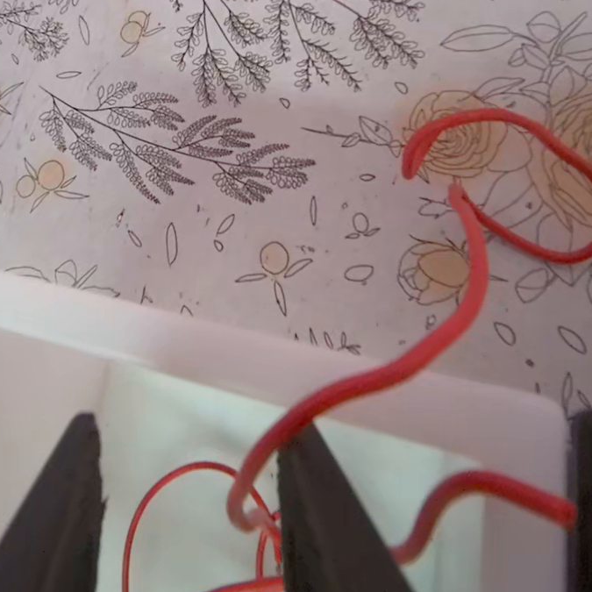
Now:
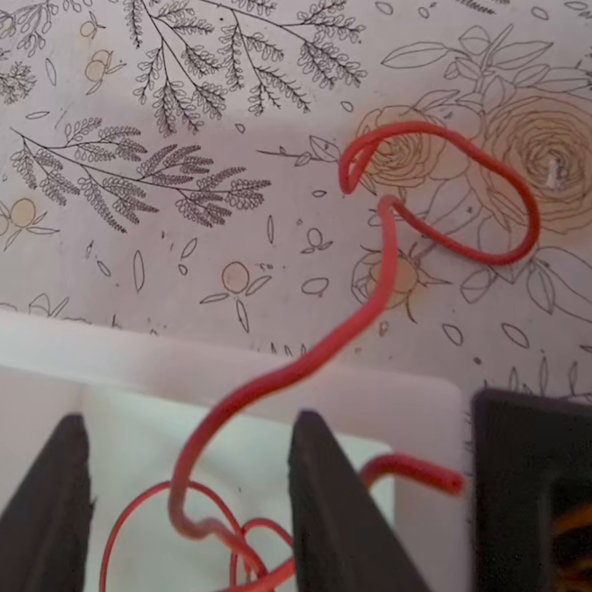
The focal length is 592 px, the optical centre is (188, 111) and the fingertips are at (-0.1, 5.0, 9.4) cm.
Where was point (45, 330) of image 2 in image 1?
[81, 305]
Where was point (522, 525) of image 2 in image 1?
out of view
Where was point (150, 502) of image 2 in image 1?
[178, 482]
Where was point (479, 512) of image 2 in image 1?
[580, 542]
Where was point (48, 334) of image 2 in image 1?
[84, 309]
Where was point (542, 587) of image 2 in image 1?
out of view
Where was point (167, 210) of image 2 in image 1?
[204, 183]
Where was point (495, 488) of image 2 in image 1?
out of view
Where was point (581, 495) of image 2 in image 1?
out of view
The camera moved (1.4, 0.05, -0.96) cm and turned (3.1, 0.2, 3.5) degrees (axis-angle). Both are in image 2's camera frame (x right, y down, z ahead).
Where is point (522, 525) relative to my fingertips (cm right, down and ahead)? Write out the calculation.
Match in image 1: out of view, so can't triangulate
Depth by eye ≈ 8.5 cm
Right of the camera ≈ 4.8 cm
Down from the camera ≈ 5.6 cm
From the fingertips = (right, down, depth) - fingertips = (4.8, 5.6, 8.5) - (-0.1, 5.0, 9.4) = (4.9, 0.6, -0.9) cm
Would closing now pinch that exact spot? maybe
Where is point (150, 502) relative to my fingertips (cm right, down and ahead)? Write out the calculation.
Match in image 1: (178, 482)
Lens distortion: small
With the camera's turn undone = (178, 482) rotated by (-3.1, -0.2, -3.5) degrees = (200, 528)
Disparity in x = 200 - 150 = 50 px
Pixels from centre = 200 - 188 = 12 px
Depth = (focal length * move right - pixels from centre * move ahead) / disparity = (592 * 1.4 - 12 * (-0.96)) / 50 = (828.8 - (-11.52)) / 50 = 840.32 / 50 = 16.8 cm
Right of the camera ≈ -1.1 cm
Down from the camera ≈ 10.4 cm
From the fingertips = (right, down, depth) - fingertips = (-1.1, 10.4, 16.8) - (-0.1, 5.0, 9.4) = (-1.0, 5.4, 7.4) cm
Would closing now pinch that exact spot? no
